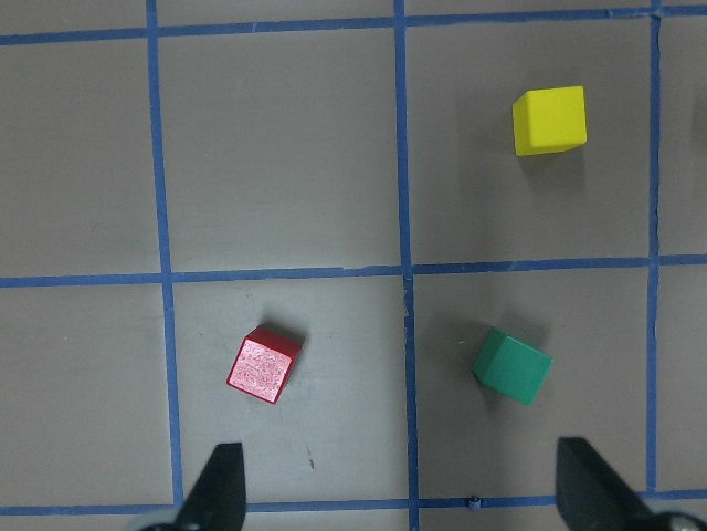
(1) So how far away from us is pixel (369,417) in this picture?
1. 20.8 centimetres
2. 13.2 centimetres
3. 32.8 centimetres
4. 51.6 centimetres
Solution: 4
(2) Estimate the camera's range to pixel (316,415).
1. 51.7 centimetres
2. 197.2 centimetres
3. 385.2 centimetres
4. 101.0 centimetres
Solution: 1
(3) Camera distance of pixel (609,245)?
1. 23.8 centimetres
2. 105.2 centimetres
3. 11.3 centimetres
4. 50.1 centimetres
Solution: 4
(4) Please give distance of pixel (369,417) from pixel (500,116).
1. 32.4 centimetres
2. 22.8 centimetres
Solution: 1
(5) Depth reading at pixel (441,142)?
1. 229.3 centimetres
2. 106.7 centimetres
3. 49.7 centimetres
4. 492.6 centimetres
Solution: 3
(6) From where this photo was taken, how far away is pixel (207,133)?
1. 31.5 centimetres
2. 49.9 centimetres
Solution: 2
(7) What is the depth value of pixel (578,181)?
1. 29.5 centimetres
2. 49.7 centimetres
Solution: 2
